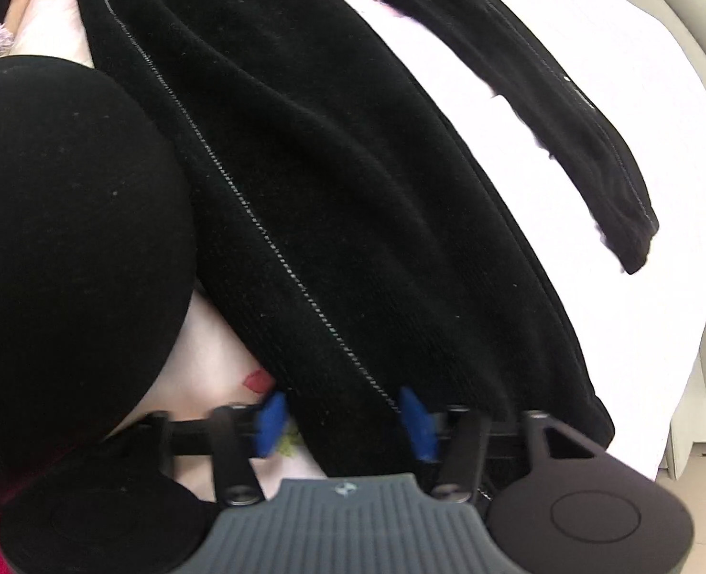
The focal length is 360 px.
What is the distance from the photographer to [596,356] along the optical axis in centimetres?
23.5

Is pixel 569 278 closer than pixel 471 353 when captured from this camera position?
No

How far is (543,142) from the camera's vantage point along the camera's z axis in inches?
10.85

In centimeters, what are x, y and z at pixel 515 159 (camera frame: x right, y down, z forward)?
(13.0, -10.4, 25.0)

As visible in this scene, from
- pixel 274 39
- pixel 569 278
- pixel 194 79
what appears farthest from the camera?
pixel 569 278

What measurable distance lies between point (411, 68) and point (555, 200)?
0.16 metres

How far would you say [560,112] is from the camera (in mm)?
286

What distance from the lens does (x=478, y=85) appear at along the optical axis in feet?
0.88

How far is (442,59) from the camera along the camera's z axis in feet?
0.86

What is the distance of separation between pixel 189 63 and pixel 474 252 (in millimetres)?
196

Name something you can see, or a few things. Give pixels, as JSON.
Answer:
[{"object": "dark-clothed limb", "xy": [65, 248]}]

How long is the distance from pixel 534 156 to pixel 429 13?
0.569 ft

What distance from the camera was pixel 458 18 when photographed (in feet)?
0.91

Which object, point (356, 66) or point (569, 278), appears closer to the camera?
point (356, 66)

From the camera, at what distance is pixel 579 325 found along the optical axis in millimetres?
240

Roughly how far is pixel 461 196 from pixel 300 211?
0.09 metres

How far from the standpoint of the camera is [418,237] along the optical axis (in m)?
0.18

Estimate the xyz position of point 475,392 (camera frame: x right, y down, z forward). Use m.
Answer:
(0.063, 0.054, 0.168)
